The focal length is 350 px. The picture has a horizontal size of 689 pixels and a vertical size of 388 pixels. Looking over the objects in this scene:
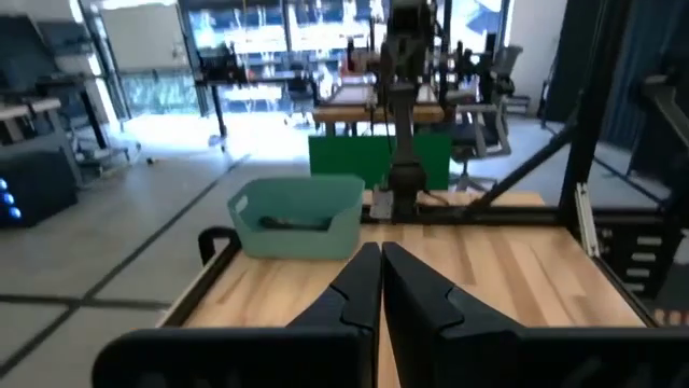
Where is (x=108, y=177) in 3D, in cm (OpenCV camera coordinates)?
(-259.9, -21.9, 374.5)

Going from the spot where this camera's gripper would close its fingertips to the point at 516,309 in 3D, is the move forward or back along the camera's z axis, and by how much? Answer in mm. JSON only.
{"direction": "forward", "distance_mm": 455}

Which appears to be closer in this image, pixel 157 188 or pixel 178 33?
pixel 157 188

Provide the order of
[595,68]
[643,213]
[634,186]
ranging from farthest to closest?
[634,186], [643,213], [595,68]

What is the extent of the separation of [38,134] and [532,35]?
548.7 centimetres

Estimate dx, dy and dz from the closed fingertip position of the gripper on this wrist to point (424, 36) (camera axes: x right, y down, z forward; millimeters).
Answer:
(110, -273, 436)

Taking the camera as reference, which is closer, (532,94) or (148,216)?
(148,216)

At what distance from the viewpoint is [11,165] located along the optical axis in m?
2.644

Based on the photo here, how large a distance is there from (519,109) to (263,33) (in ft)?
11.910

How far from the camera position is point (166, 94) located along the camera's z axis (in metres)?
4.926

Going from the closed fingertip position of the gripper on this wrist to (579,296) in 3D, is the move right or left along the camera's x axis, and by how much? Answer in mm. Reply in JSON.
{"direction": "right", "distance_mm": 380}

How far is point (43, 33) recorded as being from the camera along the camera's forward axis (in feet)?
11.178

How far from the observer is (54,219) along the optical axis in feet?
9.556

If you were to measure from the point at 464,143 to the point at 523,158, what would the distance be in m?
1.359

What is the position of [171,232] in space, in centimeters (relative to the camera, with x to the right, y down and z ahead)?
(-132.7, 26.1, 261.2)

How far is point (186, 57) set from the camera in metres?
4.699

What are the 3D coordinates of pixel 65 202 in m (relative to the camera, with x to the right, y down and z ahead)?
(-2.525, 0.040, 3.079)

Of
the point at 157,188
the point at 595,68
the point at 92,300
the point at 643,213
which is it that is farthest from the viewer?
the point at 157,188

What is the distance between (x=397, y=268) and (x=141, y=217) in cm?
327.4

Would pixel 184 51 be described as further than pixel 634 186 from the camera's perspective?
Yes

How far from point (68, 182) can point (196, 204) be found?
1220 millimetres

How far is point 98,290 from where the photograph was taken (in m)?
2.028

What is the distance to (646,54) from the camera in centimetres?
296.6

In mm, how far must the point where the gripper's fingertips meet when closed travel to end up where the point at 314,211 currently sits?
732

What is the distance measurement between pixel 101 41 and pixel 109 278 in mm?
3800

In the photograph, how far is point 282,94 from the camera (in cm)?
474.7

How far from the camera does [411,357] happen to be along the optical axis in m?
0.073
